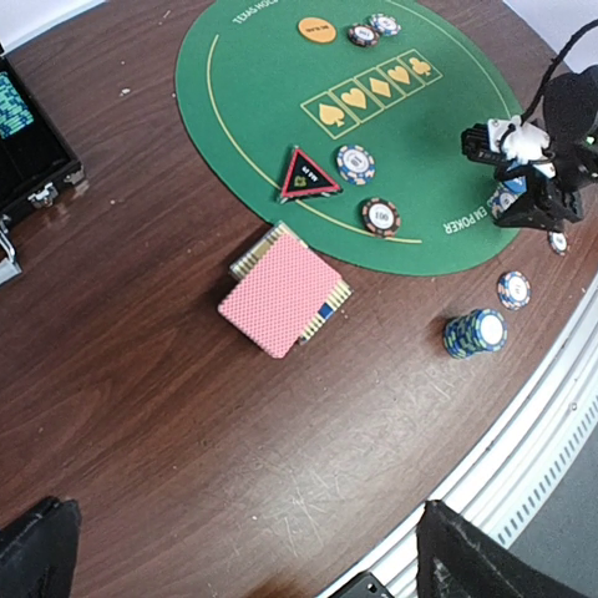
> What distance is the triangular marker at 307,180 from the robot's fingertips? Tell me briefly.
Roughly 35.4 cm.
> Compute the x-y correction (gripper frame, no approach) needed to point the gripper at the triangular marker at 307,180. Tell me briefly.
It's 6.2 cm to the right and 4.2 cm up.
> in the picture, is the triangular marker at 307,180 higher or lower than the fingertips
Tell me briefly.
The triangular marker at 307,180 is higher in the picture.
